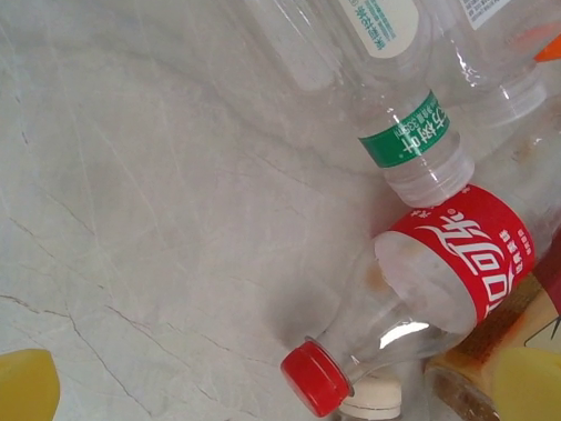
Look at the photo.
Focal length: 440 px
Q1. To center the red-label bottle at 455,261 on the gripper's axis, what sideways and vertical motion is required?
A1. 80 mm right; 32 mm down

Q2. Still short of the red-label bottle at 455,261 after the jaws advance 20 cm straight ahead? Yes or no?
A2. No

